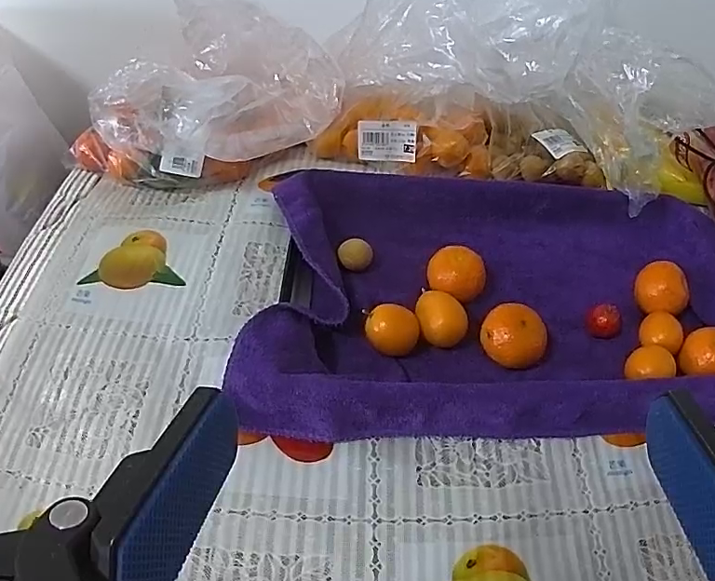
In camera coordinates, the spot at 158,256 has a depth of 43 cm.
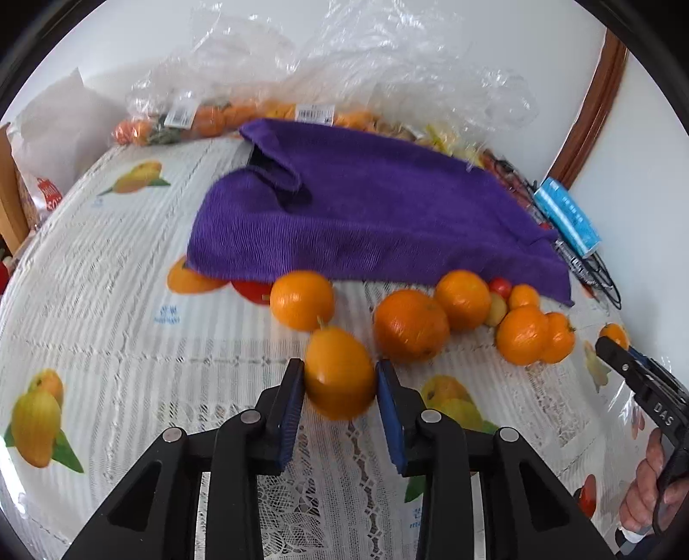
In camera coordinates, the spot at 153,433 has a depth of 9 cm.
